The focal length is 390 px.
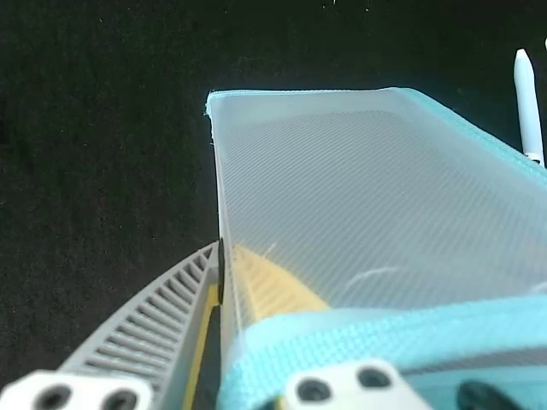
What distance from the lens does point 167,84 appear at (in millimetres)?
314

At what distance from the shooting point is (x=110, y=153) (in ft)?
0.98

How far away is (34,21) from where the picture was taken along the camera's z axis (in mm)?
314

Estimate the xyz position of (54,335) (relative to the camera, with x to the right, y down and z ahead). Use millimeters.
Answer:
(-167, 101, 295)

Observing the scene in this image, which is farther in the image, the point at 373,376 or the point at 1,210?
the point at 1,210

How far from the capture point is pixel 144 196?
29.0cm

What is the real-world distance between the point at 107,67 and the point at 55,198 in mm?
114

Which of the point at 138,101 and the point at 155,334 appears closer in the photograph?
the point at 155,334

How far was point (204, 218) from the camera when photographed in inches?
11.46

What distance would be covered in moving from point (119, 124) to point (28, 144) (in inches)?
2.82

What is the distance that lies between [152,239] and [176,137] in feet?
0.26

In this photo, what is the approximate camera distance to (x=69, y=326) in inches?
11.59

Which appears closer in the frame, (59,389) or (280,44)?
(59,389)

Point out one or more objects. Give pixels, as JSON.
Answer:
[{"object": "pouch", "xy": [367, 196]}, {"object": "white pen", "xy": [526, 102]}]

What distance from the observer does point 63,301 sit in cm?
29.4

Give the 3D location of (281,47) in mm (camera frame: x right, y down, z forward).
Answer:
(7, -124, 309)

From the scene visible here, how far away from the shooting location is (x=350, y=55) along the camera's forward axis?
0.30 m

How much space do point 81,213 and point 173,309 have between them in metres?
0.24
